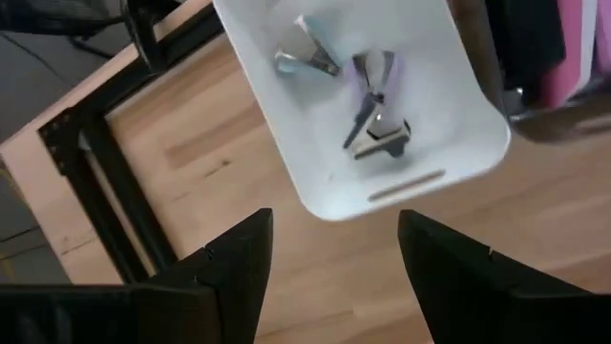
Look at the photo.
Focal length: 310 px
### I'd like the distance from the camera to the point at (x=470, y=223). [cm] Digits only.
28

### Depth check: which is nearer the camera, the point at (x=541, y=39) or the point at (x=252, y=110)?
point at (x=541, y=39)

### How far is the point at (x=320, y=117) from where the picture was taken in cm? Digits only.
29

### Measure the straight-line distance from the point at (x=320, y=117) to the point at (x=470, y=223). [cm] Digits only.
17

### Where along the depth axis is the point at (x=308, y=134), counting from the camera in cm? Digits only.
29

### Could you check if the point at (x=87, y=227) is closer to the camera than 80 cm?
Yes.

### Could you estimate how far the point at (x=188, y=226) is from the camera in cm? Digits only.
35

